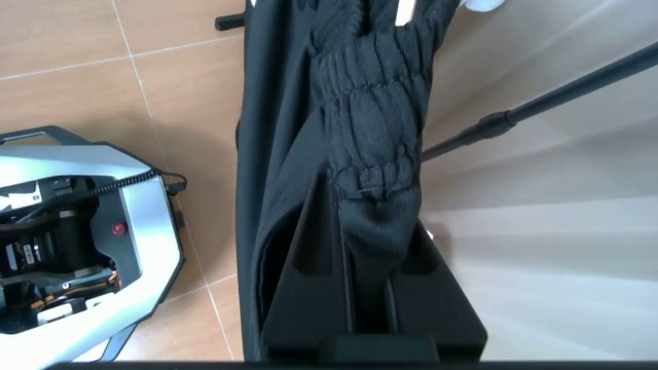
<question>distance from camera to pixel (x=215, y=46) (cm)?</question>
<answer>~124.2 cm</answer>
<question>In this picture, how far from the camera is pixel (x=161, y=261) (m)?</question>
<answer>~0.837 m</answer>
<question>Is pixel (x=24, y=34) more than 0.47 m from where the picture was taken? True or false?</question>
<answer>True</answer>
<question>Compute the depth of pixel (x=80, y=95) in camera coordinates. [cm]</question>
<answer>~107.5 cm</answer>
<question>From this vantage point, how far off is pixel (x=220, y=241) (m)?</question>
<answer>~1.156 m</answer>
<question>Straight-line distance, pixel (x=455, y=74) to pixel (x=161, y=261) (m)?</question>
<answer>~0.946 m</answer>
